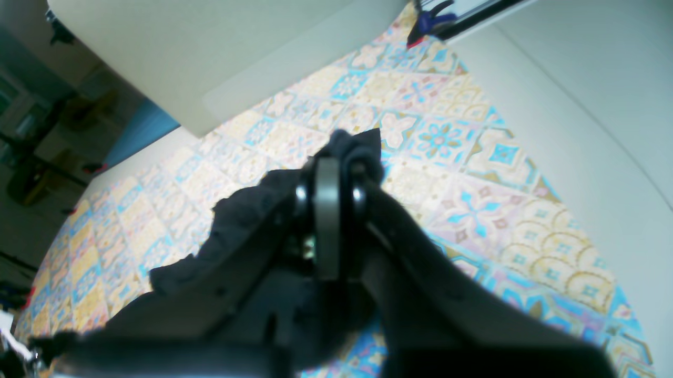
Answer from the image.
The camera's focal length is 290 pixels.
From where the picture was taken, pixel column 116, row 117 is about 2588 millimetres away.
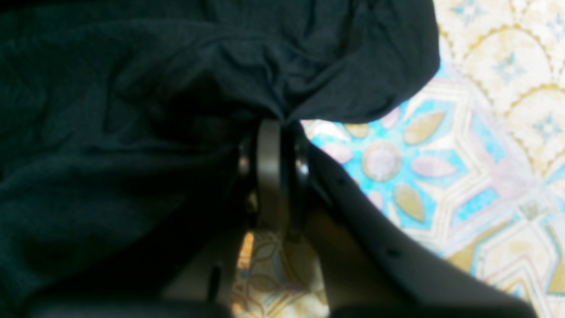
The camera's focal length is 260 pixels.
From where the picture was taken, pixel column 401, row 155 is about 113 millimetres away.
